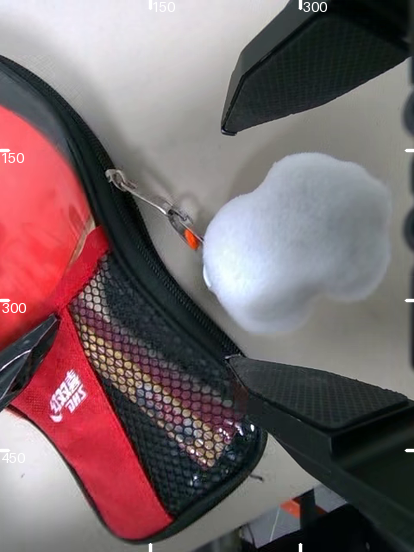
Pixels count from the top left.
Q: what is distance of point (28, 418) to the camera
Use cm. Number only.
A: 17.7
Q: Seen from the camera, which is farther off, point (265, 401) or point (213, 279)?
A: point (213, 279)
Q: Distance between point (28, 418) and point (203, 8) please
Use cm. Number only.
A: 20.9
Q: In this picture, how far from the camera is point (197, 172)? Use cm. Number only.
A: 14.4
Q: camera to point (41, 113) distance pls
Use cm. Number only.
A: 14.2
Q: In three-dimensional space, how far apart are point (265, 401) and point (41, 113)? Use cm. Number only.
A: 14.4
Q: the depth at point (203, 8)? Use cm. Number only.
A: 13.6
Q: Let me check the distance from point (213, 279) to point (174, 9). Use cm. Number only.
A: 11.9
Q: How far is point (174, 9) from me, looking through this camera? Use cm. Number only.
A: 14.0
